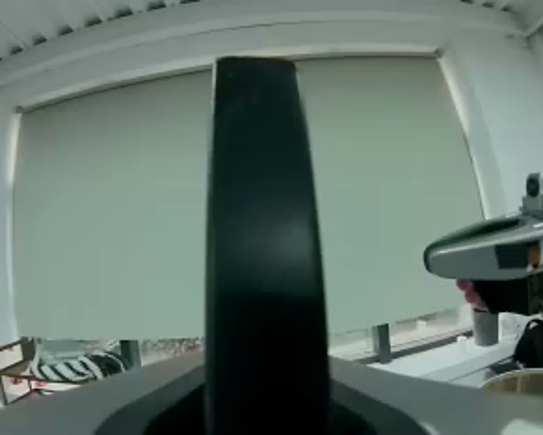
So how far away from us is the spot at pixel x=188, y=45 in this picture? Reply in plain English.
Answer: The spot at pixel x=188, y=45 lies at roughly 1719 mm from the camera.
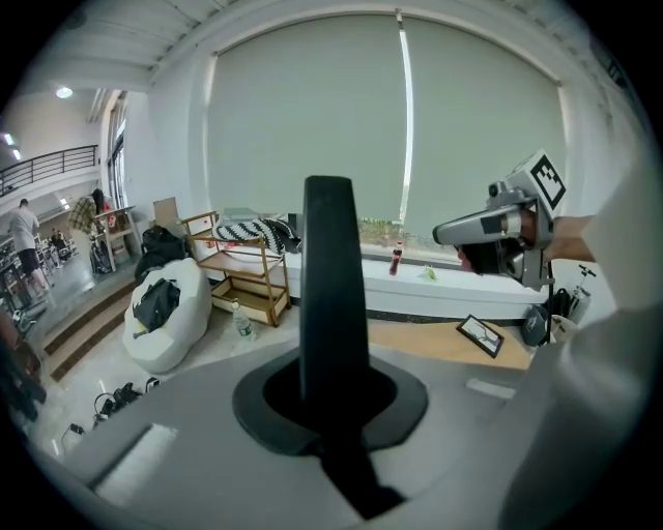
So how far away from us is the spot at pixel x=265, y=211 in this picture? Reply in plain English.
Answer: The spot at pixel x=265, y=211 lies at roughly 1251 mm from the camera.
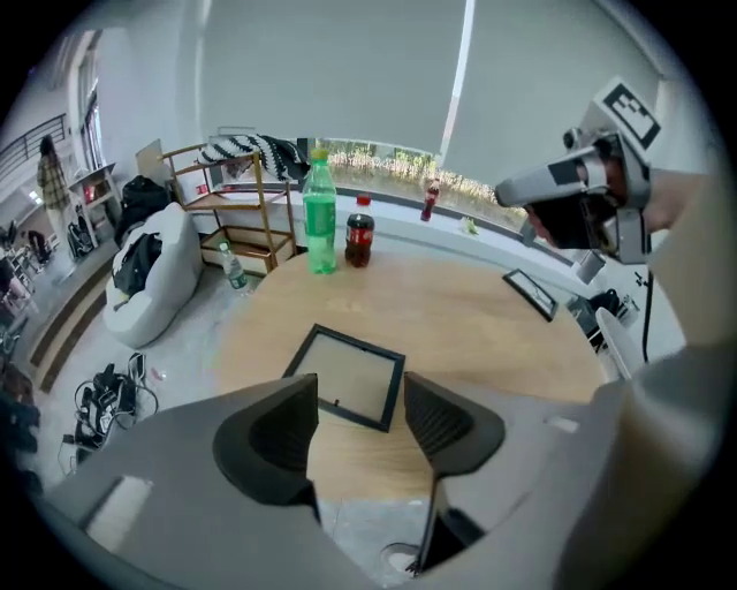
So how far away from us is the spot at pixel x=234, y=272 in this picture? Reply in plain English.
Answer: The spot at pixel x=234, y=272 lies at roughly 752 mm from the camera.
